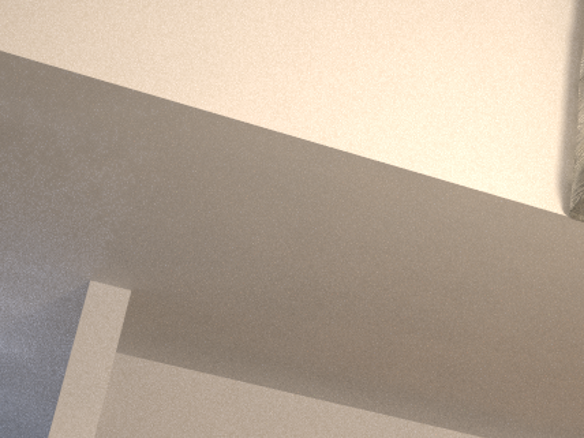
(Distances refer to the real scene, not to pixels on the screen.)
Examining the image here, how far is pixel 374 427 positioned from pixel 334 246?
146cm

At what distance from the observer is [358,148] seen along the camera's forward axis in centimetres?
317

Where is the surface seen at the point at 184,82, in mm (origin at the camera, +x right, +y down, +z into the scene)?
(-264, -341, 3126)

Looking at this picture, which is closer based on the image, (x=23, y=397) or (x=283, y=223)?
(x=283, y=223)

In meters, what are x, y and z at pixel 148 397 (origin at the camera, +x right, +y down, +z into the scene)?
(-0.55, 0.69, 4.70)

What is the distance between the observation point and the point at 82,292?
428 cm

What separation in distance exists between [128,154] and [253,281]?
2.51 feet

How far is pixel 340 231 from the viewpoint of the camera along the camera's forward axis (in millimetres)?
3552

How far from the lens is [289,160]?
325cm

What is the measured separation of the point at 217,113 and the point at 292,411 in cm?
200

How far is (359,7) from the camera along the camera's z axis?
3.36 metres

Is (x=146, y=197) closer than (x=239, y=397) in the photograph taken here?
Yes

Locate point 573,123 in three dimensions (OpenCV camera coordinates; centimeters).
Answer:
(80, -27, 338)

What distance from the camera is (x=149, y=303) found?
427 cm

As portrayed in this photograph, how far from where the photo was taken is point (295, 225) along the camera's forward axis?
357 centimetres

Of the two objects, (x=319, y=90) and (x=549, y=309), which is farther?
(x=549, y=309)

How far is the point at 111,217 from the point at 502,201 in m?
1.21

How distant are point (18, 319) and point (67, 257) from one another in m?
0.68

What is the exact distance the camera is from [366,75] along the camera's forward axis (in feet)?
10.7

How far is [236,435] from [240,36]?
1994 mm

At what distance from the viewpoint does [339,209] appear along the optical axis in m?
3.44

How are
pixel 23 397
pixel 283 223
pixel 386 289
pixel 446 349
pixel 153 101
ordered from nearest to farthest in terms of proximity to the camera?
pixel 153 101 → pixel 283 223 → pixel 386 289 → pixel 446 349 → pixel 23 397

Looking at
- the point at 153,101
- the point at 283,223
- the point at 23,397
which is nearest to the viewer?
the point at 153,101
